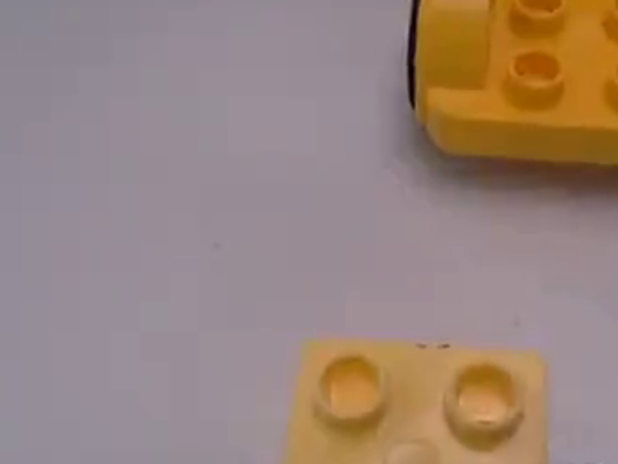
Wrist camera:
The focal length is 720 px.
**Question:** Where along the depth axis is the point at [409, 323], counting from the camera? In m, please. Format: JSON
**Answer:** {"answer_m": 0.117}

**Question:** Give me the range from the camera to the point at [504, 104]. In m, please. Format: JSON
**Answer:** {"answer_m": 0.112}

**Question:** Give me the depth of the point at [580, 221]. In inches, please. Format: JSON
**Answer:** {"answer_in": 4.8}

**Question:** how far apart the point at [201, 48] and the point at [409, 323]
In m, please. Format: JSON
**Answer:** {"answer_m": 0.079}

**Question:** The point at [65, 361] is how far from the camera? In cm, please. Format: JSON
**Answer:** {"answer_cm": 12.3}

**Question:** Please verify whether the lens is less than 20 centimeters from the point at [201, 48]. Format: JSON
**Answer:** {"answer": true}

